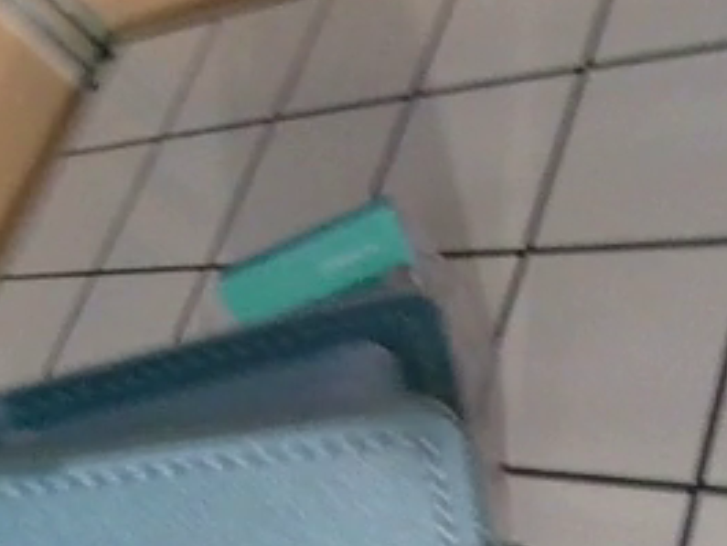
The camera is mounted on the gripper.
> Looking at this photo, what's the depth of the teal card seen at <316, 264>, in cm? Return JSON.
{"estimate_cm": 42.7}
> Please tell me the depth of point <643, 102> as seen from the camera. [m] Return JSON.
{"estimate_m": 0.470}
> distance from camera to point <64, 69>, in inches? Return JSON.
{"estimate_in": 34.2}
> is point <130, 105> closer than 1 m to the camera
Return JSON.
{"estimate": true}
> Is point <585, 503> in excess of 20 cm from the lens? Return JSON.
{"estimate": true}
